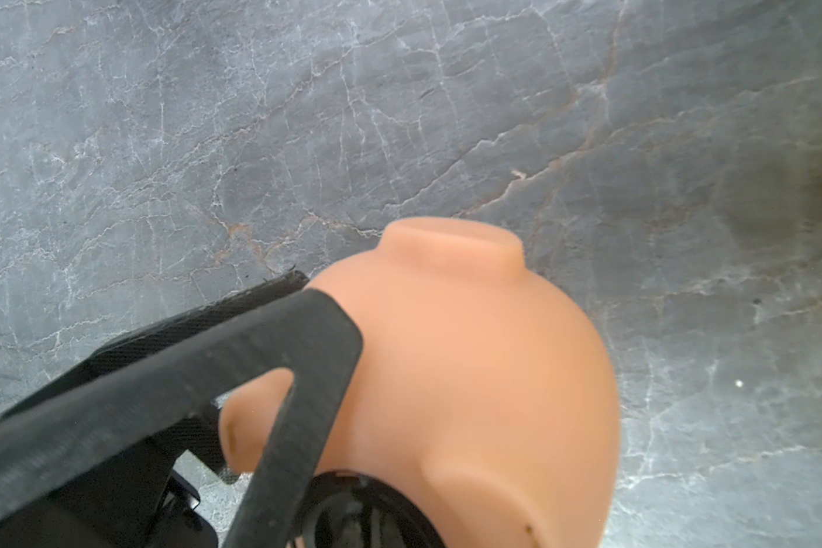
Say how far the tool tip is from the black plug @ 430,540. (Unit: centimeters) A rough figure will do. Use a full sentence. The gap from the gripper tips to the black plug @ 430,540 is around 2 centimeters.
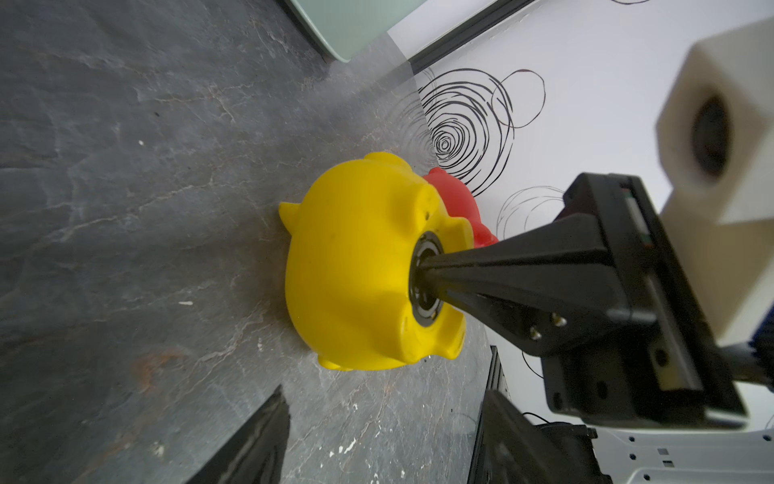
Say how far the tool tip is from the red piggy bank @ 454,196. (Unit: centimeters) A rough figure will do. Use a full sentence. The gap from the gripper tips to the red piggy bank @ 454,196 is around 22 centimeters.
